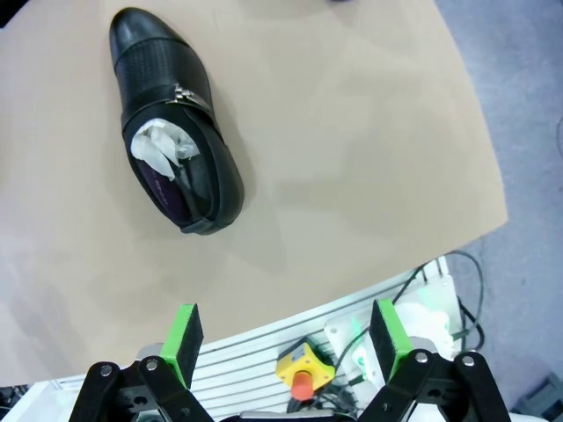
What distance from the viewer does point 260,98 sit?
0.323 metres

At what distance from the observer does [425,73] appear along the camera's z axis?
30.4 centimetres

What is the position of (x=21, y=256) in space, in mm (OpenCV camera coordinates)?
(-426, 63, 394)

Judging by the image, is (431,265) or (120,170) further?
(431,265)

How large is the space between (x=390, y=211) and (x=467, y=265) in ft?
3.802

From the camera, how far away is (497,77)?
3.470ft

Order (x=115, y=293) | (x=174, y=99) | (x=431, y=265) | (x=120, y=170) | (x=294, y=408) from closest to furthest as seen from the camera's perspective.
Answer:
(x=174, y=99)
(x=120, y=170)
(x=115, y=293)
(x=431, y=265)
(x=294, y=408)

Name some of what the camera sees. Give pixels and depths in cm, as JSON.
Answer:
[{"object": "red button", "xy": [301, 376], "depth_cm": 49.5}]

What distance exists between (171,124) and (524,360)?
217.4 cm

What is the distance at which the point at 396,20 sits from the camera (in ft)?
0.953

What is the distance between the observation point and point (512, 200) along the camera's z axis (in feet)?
3.879

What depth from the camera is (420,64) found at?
30.2 centimetres

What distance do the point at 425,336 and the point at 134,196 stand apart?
18.93 inches

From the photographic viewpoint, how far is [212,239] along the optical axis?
367 millimetres

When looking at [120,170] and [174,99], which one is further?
[120,170]

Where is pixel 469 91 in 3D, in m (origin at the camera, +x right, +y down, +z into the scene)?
(0.216, -0.146, 0.305)

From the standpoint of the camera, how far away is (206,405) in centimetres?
62.0

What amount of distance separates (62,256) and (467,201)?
0.552m
